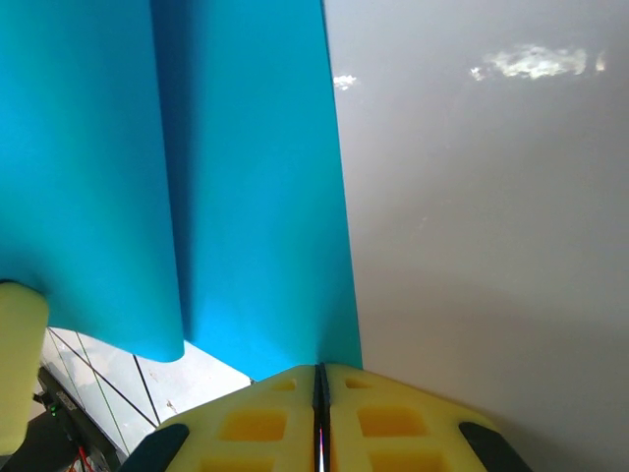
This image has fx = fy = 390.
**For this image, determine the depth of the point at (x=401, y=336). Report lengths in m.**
Around 0.074 meters

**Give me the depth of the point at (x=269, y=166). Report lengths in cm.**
Around 7.9 centimeters

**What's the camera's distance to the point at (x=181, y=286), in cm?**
Around 12.6 centimeters

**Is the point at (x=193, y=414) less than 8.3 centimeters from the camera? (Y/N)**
Y

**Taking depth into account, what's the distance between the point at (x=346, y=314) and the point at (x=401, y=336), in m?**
Around 0.012 meters

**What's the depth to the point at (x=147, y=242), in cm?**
Around 10.2 centimeters

